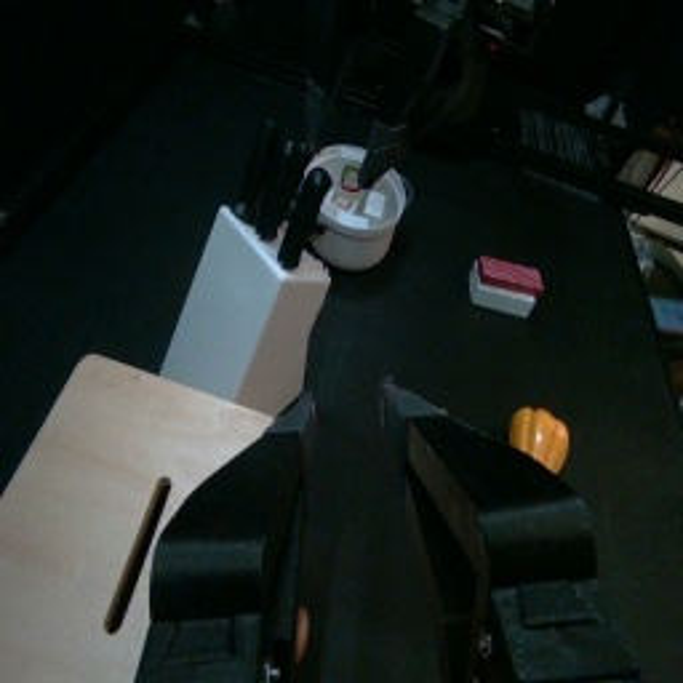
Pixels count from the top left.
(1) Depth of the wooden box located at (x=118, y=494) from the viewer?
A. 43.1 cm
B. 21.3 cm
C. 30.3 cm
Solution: B
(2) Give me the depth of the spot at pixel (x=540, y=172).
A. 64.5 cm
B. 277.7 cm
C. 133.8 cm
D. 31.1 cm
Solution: A
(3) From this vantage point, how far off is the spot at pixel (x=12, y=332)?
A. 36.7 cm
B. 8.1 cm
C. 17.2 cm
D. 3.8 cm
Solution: A
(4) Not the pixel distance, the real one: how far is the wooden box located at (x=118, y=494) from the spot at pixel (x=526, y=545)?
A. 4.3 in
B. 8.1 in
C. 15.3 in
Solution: B
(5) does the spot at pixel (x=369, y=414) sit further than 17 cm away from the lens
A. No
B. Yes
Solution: B
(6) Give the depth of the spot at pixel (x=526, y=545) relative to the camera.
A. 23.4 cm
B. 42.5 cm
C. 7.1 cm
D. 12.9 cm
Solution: C
